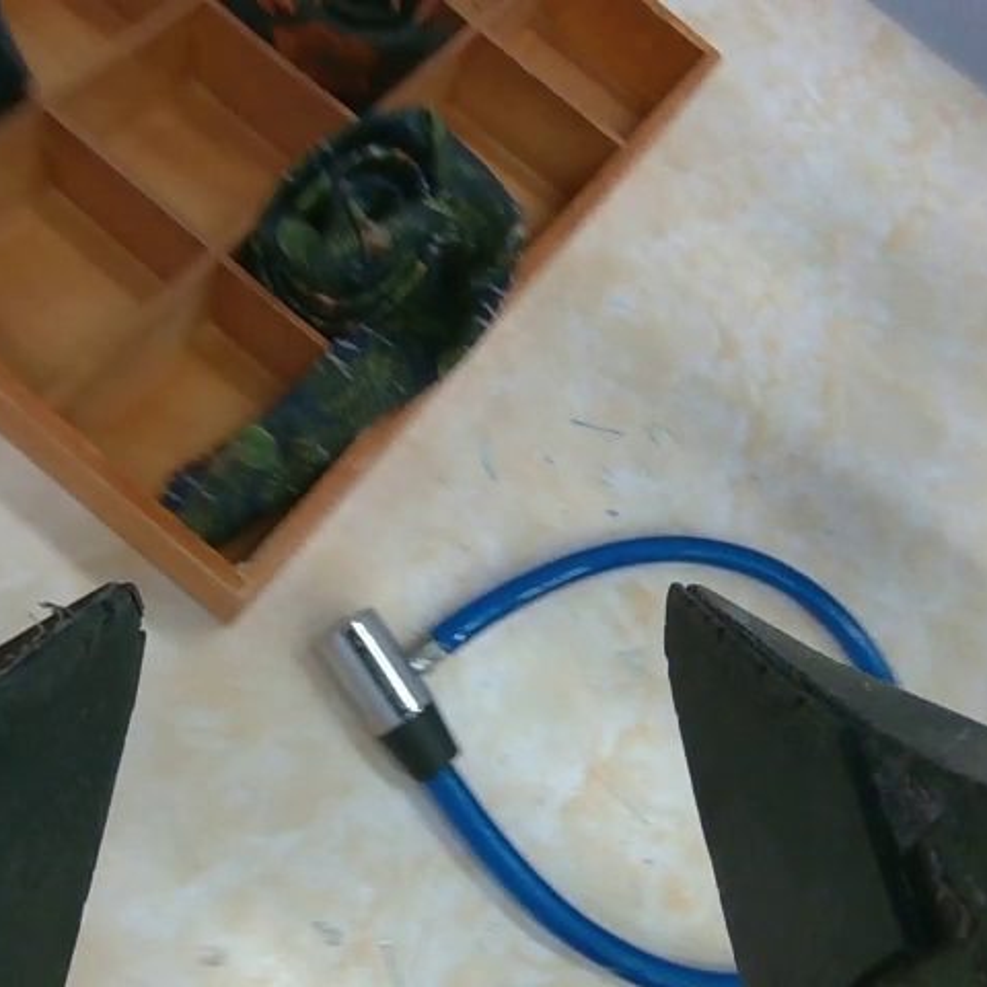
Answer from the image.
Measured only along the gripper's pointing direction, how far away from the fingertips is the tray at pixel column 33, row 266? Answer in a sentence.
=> The axial distance from the jaws to the tray is 20.6 cm.
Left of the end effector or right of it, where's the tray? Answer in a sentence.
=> In this image, the tray sits on the gripper's left.
